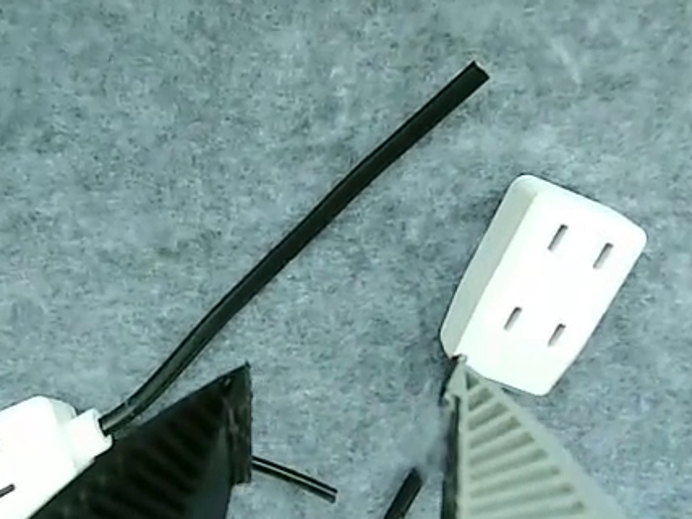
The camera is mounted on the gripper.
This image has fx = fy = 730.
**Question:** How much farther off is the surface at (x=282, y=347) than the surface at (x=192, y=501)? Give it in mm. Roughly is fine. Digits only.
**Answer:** 98

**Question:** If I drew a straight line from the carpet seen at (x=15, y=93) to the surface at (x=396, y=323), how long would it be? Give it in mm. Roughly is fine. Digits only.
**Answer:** 110

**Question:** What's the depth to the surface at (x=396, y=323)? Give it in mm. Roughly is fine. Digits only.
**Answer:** 196

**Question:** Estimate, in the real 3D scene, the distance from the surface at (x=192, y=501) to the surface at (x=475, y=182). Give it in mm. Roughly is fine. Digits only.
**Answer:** 115

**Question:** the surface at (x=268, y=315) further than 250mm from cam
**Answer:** no

